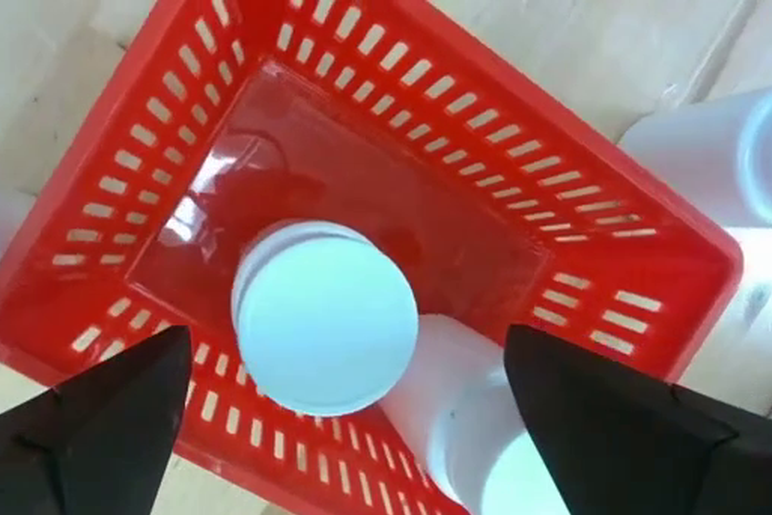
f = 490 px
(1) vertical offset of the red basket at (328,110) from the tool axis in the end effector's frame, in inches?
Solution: Up 1.9 inches
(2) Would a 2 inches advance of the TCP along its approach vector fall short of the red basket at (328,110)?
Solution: Yes
